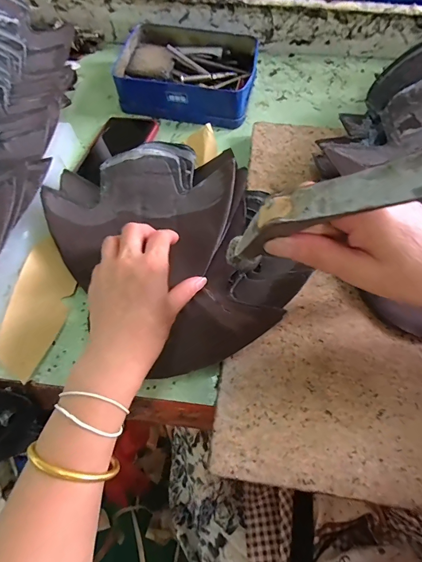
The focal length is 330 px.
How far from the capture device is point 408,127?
0.319 metres

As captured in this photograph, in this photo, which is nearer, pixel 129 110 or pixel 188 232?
pixel 188 232

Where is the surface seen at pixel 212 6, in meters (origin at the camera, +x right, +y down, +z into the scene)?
(0.002, -0.382, 0.460)

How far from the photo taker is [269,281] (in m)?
0.299

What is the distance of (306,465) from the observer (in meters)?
0.258

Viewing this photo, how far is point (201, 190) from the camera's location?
33.5 centimetres

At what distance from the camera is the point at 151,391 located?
30.6cm

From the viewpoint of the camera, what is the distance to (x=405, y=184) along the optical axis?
0.480 feet

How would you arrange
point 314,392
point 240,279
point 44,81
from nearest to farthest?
point 314,392
point 240,279
point 44,81

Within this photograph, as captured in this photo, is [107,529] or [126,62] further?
[107,529]

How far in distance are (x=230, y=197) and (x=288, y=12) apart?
1.081 ft

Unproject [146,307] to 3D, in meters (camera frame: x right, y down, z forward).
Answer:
(-0.047, 0.019, 0.242)

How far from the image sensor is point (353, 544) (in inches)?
15.35

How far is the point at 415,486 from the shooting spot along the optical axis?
0.823 ft

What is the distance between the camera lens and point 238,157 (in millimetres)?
444

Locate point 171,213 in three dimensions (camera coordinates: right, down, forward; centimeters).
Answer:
(-4.0, -6.9, 33.8)

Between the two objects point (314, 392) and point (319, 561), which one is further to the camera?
point (319, 561)

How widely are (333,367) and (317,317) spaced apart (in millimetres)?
46

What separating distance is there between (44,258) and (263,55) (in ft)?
1.430

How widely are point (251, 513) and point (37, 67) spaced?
64.8cm

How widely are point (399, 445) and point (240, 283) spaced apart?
0.601 ft

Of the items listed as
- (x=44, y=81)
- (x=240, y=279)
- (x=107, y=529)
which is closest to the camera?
(x=240, y=279)

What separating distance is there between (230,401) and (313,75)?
1.529 feet
